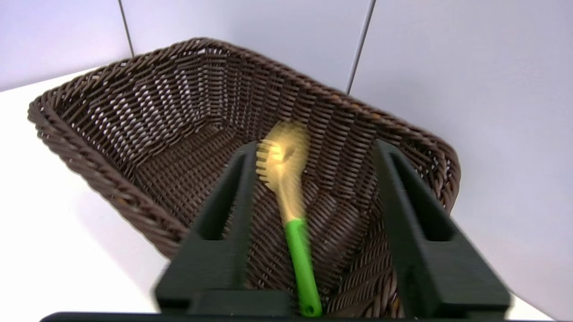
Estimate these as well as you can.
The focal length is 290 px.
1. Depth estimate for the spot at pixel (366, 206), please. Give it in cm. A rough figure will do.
Around 31 cm.
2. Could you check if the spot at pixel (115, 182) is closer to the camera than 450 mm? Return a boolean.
True
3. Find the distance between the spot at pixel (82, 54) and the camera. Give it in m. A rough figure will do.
Around 0.48 m.
